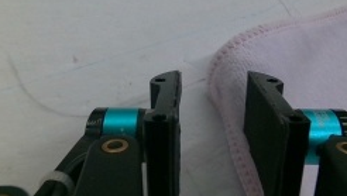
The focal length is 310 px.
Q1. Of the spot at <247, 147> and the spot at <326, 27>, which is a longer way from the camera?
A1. spot at <326, 27>

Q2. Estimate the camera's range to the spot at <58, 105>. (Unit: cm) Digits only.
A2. 11.6

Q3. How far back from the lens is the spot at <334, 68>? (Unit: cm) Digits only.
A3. 15.3

